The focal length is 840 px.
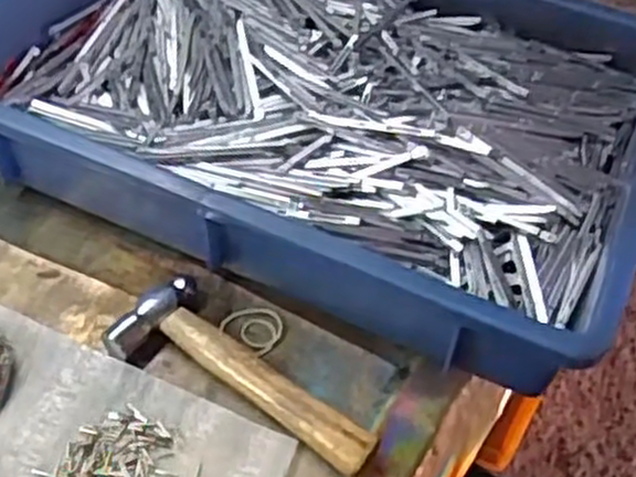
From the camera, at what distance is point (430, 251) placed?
0.471 meters

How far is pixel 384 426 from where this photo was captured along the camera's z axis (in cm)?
44.7

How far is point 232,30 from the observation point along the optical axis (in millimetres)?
584

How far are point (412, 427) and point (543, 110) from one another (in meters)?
0.220

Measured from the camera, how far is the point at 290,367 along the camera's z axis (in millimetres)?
464

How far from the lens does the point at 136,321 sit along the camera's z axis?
457 mm

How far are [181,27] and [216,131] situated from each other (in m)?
0.126

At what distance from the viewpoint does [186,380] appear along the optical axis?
17.93 inches

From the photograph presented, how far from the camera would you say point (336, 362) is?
0.467m

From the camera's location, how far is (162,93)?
56.2 centimetres

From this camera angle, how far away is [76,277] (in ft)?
1.610

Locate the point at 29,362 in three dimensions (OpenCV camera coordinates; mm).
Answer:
(-157, 68, 453)

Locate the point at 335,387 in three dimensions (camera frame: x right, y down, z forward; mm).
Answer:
(9, 82, 458)

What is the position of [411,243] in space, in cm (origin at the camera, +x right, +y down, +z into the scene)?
(5.2, 0.3, 47.4)

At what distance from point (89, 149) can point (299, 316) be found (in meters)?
0.150
